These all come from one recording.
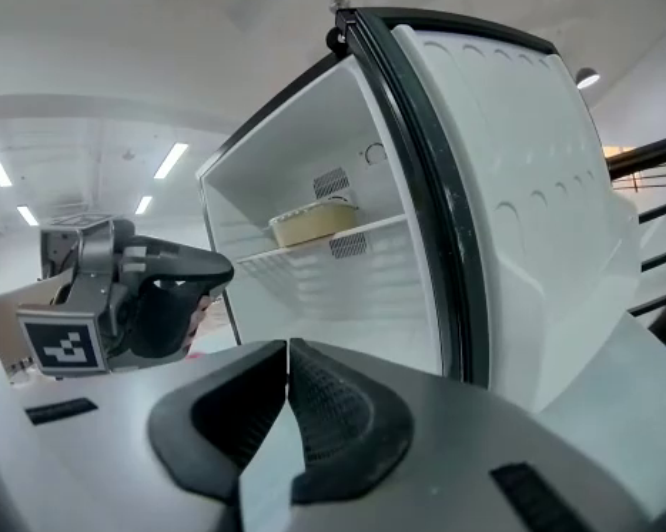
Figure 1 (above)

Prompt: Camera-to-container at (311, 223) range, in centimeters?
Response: 28.9 centimetres

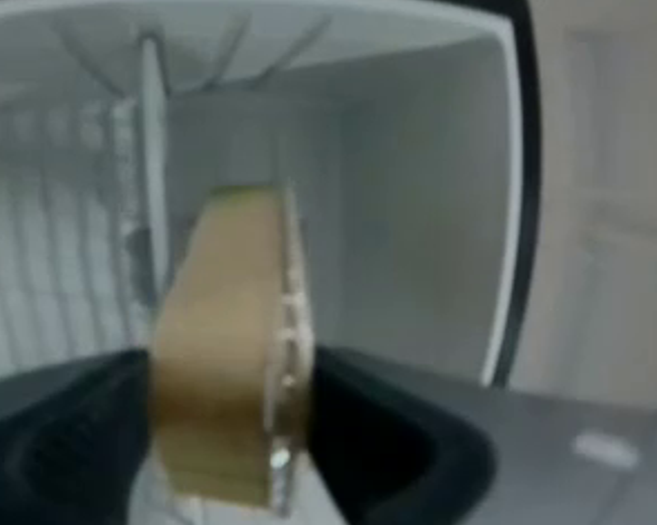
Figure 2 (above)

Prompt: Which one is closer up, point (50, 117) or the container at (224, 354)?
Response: the container at (224, 354)

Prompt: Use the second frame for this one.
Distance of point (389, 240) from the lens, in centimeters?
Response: 30.2 centimetres

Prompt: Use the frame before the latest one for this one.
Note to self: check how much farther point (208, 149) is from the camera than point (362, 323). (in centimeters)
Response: 213.9 centimetres

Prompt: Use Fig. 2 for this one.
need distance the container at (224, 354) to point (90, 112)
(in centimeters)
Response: 28.4 centimetres

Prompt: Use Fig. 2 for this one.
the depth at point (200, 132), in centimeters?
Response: 28.8 centimetres

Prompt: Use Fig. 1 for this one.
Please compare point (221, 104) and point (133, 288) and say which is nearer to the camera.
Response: point (133, 288)

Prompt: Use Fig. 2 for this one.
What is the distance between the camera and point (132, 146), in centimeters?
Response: 26.3 centimetres

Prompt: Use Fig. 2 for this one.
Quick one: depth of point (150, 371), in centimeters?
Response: 8.7 centimetres

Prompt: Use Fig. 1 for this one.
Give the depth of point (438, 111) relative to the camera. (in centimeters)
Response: 14.6 centimetres

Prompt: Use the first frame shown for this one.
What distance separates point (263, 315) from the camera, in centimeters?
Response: 47.4 centimetres

